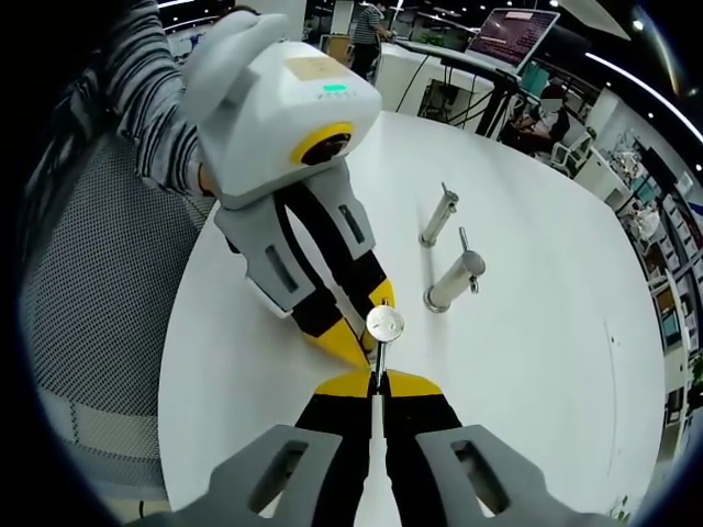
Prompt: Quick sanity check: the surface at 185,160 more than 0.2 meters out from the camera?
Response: no

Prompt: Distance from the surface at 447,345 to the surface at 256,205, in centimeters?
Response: Around 17.2 centimeters.

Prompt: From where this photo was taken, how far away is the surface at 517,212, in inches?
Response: Somewhere near 11.6 inches.

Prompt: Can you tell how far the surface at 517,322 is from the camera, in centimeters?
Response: The surface at 517,322 sits about 19.9 centimeters away.

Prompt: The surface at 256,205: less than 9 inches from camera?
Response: yes

